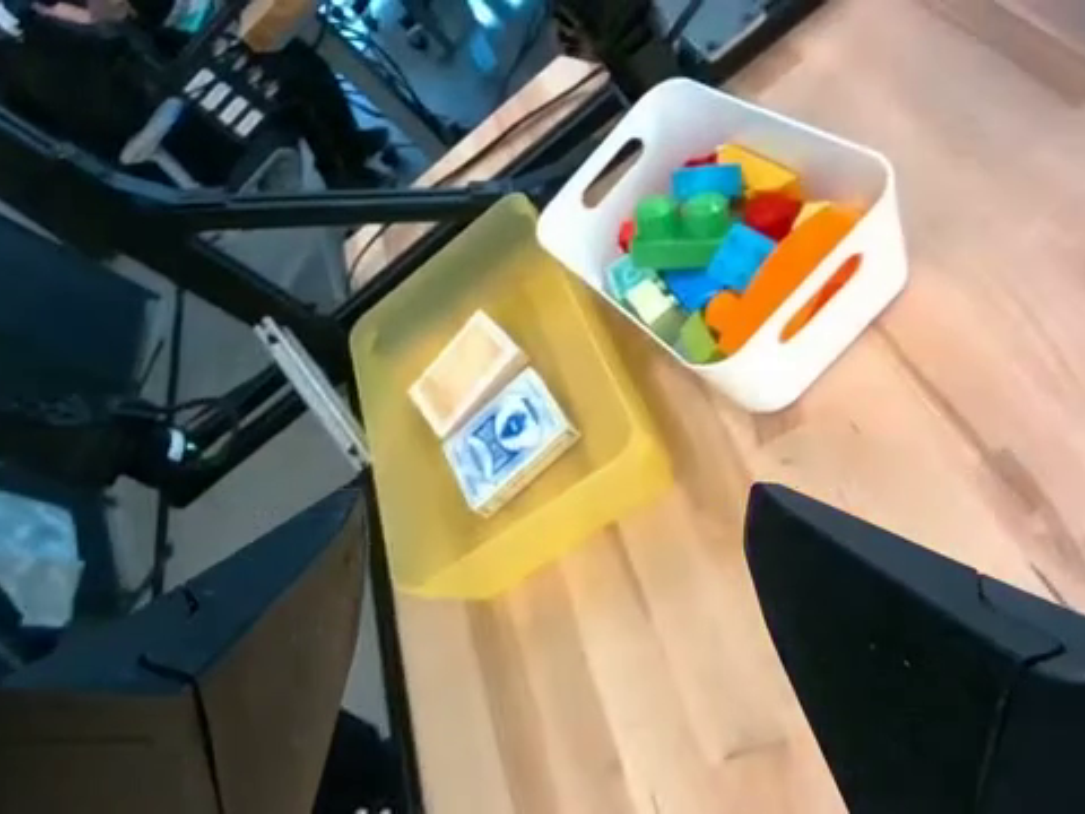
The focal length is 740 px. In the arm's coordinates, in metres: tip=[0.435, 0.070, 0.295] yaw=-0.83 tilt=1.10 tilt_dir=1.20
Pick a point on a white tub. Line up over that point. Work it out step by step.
White tub: pixel (812, 297)
Where the gripper would land: (1002, 744)
Offset right in the image ≈ -0.008 m
Offset up in the image ≈ 0.197 m
Image right, in the arm's axes = (cos(yaw), sin(yaw)) = (cos(-0.83), sin(-0.83)) = (0.675, -0.738)
Image up, in the arm's axes = (-sin(yaw), cos(yaw)) = (0.738, 0.675)
Move = offset right × image right + offset up × image up = -0.008 × (0.675, -0.738) + 0.197 × (0.738, 0.675) = (0.140, 0.139) m
Target = tip + move = (0.435, 0.070) + (0.140, 0.139) = (0.575, 0.209) m
Distance to move = √(0.140² + 0.139²) = 0.197 m
Lined up before moving (within 0.02 m)? 0.197 ≥ 0.02, so no
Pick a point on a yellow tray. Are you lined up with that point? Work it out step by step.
Yellow tray: pixel (609, 485)
Where the gripper would land: (1002, 744)
Offset right in the image ≈ -0.141 m
Offset up in the image ≈ 0.140 m
Image right, in the arm's axes = (cos(yaw), sin(yaw)) = (cos(-0.83), sin(-0.83)) = (0.675, -0.738)
Image up, in the arm's axes = (-sin(yaw), cos(yaw)) = (0.738, 0.675)
Move = offset right × image right + offset up × image up = -0.141 × (0.675, -0.738) + 0.140 × (0.738, 0.675) = (0.008, 0.199) m
Target = tip + move = (0.435, 0.070) + (0.008, 0.199) = (0.443, 0.269) m
Distance to move = √(0.008² + 0.199²) = 0.199 m
Lined up (within 0.02 m)? 0.199 ≥ 0.02, so no
